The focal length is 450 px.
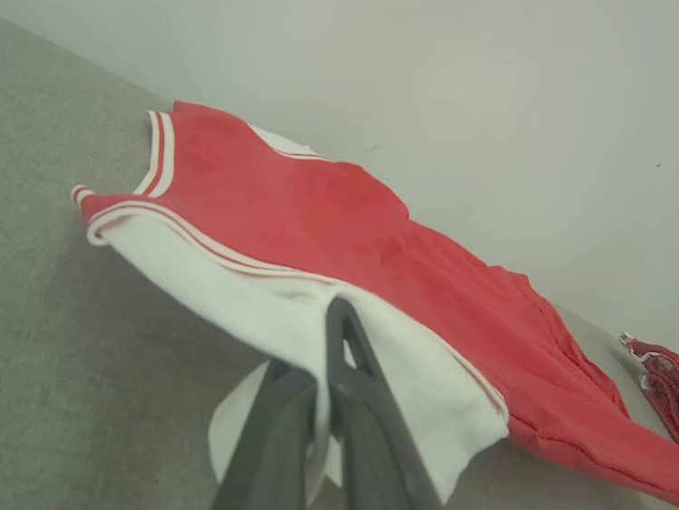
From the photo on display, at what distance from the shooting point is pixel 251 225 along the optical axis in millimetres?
225

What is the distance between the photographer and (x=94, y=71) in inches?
12.75

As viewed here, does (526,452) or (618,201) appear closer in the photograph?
(526,452)

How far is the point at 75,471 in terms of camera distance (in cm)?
13.1

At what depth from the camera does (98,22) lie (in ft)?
1.562

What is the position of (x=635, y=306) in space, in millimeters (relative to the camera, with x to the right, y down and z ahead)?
(577, 101, 883)

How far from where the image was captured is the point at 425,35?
0.542 m

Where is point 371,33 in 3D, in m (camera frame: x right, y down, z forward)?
(0.036, -0.253, 0.531)

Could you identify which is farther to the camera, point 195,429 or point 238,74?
point 238,74

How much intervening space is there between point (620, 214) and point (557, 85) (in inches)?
10.63

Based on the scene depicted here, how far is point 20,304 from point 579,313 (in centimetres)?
92.2

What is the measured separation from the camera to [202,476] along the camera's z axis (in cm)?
15.2

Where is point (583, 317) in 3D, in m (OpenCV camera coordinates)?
(0.473, 0.122, 0.874)

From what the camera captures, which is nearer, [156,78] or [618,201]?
[156,78]

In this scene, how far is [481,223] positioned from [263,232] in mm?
554

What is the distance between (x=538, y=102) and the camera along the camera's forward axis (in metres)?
0.611

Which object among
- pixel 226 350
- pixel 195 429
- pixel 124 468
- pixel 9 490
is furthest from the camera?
pixel 226 350

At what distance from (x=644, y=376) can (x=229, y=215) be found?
1.827ft

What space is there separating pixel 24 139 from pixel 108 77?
129mm

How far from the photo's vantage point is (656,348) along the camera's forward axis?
21.09 inches

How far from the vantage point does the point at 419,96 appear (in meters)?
0.583

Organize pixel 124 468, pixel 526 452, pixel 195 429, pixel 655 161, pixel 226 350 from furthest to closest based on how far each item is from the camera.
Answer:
pixel 655 161 > pixel 526 452 > pixel 226 350 > pixel 195 429 > pixel 124 468

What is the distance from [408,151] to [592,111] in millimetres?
251
